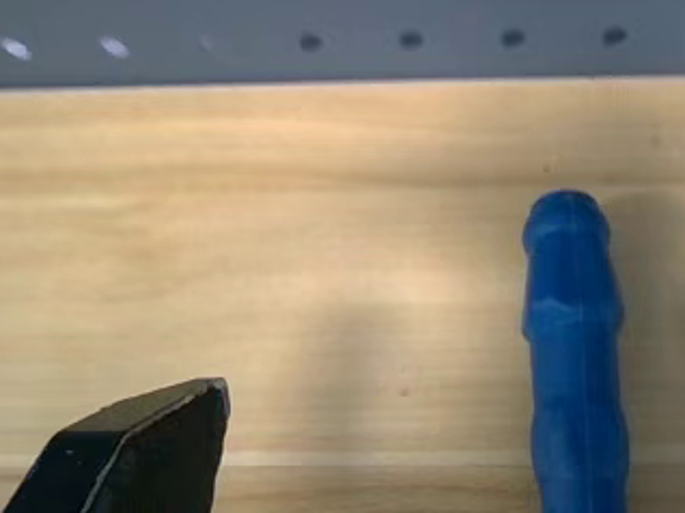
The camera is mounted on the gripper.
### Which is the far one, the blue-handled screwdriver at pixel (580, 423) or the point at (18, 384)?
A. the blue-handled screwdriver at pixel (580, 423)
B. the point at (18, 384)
B

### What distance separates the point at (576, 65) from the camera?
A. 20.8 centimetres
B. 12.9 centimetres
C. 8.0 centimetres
A

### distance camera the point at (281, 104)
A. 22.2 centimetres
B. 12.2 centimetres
A

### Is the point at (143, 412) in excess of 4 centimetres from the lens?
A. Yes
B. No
A

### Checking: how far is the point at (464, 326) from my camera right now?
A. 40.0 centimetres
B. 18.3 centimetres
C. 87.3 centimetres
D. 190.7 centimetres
B

